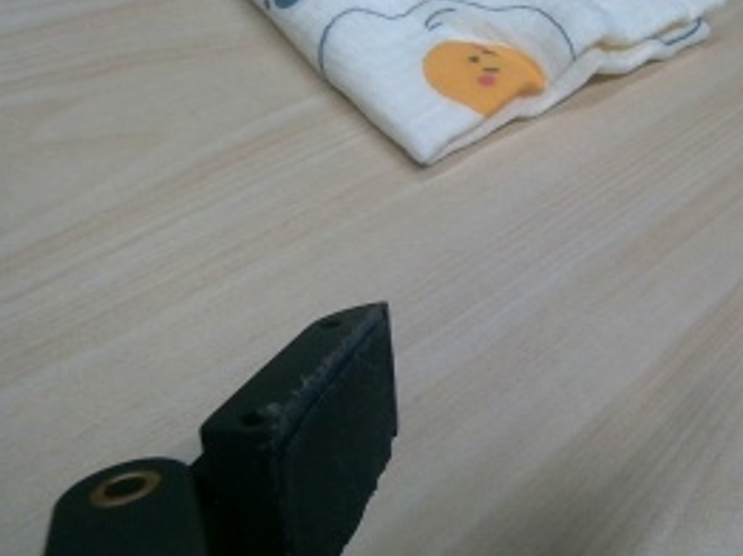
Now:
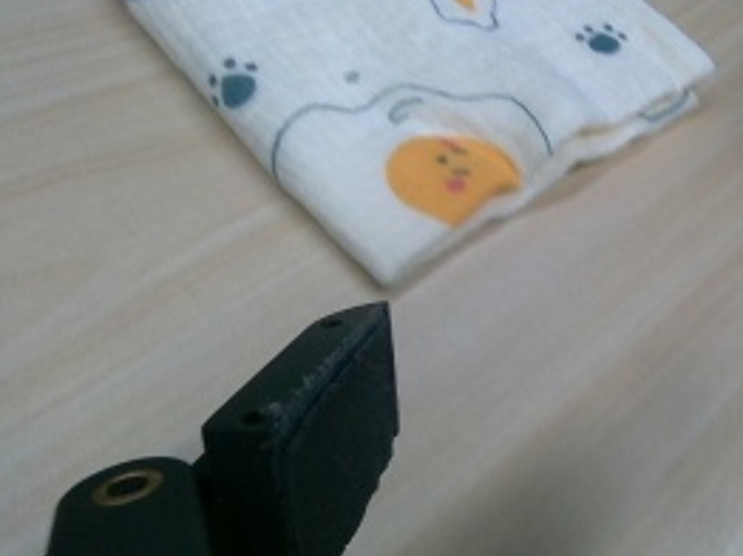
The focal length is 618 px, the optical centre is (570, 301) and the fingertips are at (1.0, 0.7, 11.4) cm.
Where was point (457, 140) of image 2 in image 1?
[488, 45]
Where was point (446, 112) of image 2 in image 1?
[477, 20]
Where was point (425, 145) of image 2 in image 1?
[458, 47]
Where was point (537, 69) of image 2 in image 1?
out of view
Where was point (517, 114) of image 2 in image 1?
[543, 23]
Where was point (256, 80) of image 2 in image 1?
out of view
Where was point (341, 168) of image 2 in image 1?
[382, 62]
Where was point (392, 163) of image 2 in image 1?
[429, 60]
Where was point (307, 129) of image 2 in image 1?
[352, 26]
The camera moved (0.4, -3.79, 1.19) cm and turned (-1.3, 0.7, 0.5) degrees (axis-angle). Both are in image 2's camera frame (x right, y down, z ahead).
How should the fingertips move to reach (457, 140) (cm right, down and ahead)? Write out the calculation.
In image 1: (488, 45)
Lens distortion: small
Corrected for the turn = (488, 45) rotated by (1.3, -0.7, -0.5) degrees = (477, 29)
Disparity in y = 29 - 140 = -111 px
Pixels from centre = 29 - 301 = -272 px
Depth = (focal length * move down - pixels from centre * move ahead) / disparity = (618 * (-3.79) - (-272) * 1.19) / (-111) = (-2342.22 - (-323.68)) / (-111) = -2018.54 / (-111) = 18.2 cm
Right of the camera = (x - centre x) * depth / focal length = (457 - 570) * 18.2 / 618 = -3.3 cm
Down from the camera = (y - centre y) * depth / focal length = (140 - 301) * 18.2 / 618 = -4.7 cm
Offset = (right, down, depth) - fingertips = (-3.3, -4.7, 18.2) - (1.0, 0.7, 11.4) = (-4.3, -5.4, 6.8) cm
Is that point where the fingertips would close? no
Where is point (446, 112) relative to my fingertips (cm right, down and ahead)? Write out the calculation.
In image 1: (477, 20)
Lens distortion: small
Corrected for the turn = (477, 20) rotated by (1.3, -0.7, -0.5) degrees = (466, 3)
Disparity in y = 3 - 112 = -109 px
Pixels from centre = 3 - 301 = -298 px
Depth = (focal length * move down - pixels from centre * move ahead) / disparity = (618 * (-3.79) - (-298) * 1.19) / (-109) = (-2342.22 - (-354.62)) / (-109) = -1987.6 / (-109) = 18.2 cm
Right of the camera = (x - centre x) * depth / focal length = (446 - 570) * 18.2 / 618 = -3.7 cm
Down from the camera = (y - centre y) * depth / focal length = (112 - 301) * 18.2 / 618 = -5.6 cm
Offset = (right, down, depth) - fingertips = (-3.7, -5.6, 18.2) - (1.0, 0.7, 11.4) = (-4.7, -6.3, 6.8) cm
Is that point where the fingertips would close? no
